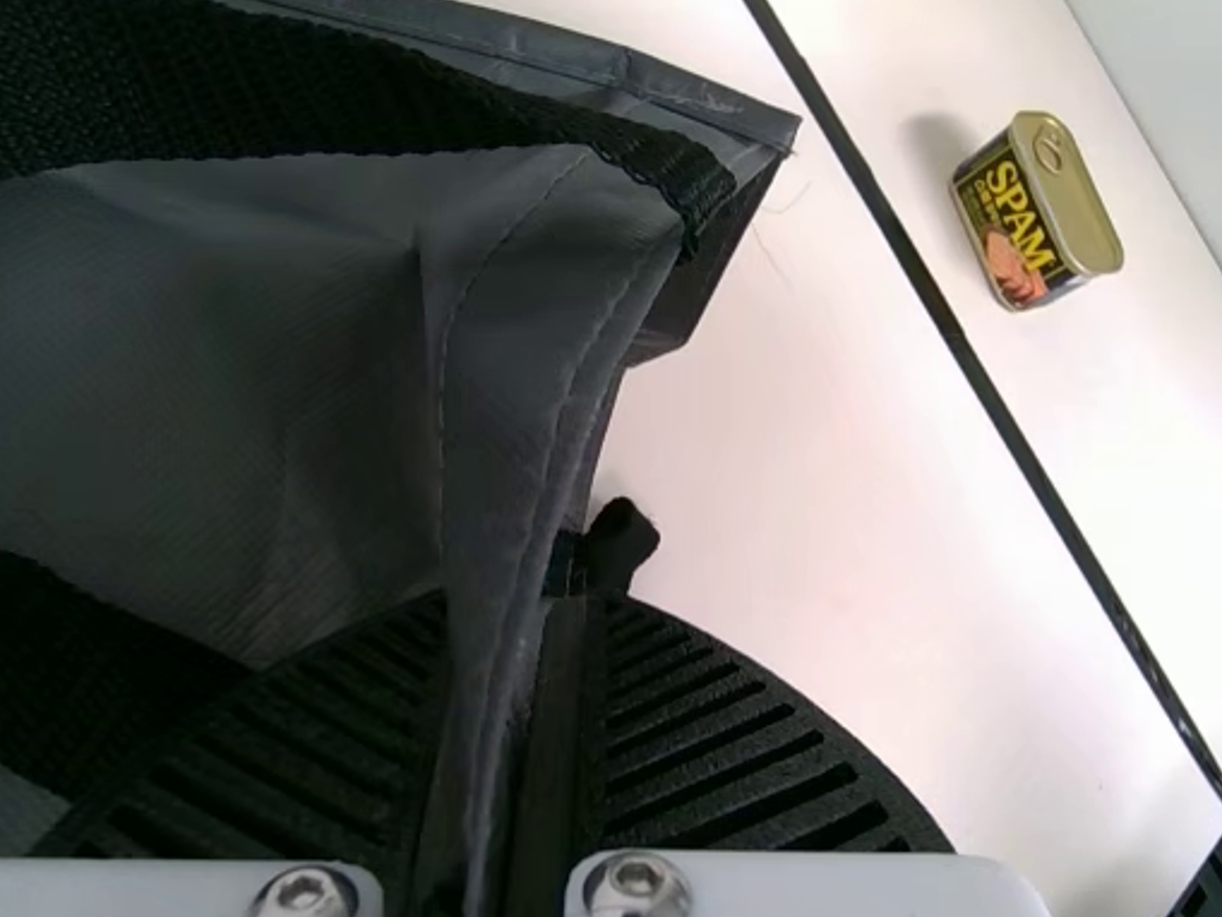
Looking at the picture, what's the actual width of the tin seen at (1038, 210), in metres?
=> Approx. 0.06 metres.
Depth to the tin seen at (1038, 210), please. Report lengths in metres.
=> Approx. 0.46 metres.
